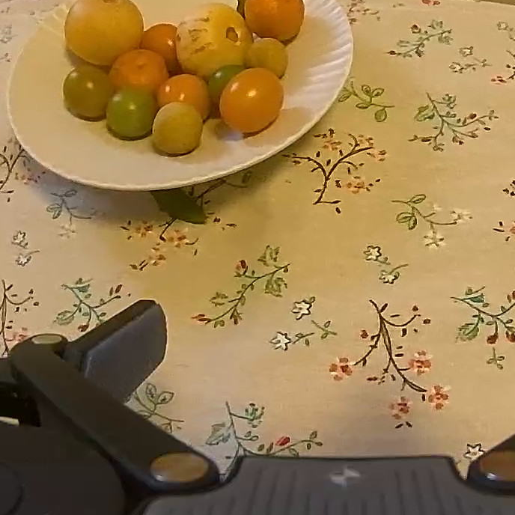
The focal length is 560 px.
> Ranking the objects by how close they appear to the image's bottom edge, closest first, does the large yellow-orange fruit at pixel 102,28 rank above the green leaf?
no
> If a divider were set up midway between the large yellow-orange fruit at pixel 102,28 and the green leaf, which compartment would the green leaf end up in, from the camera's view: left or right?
right
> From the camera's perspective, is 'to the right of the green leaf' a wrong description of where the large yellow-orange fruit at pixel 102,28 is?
yes
